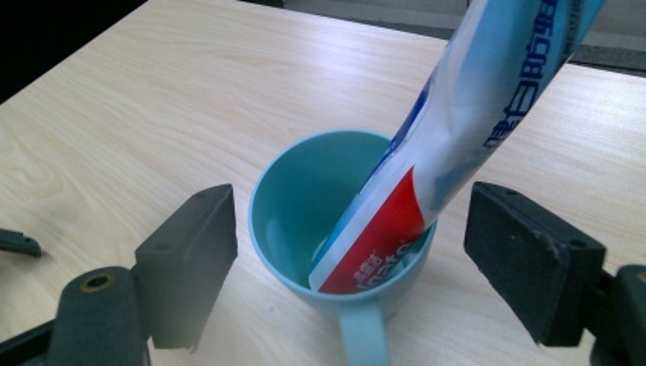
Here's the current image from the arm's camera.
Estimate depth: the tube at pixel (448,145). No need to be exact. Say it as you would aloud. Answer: Ten centimetres.
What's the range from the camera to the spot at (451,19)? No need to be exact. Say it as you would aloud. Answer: One hundred forty-one centimetres.
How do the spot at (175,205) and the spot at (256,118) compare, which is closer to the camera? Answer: The spot at (175,205).
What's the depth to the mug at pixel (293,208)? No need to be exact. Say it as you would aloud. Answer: Nineteen centimetres.
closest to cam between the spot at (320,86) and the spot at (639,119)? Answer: The spot at (639,119).
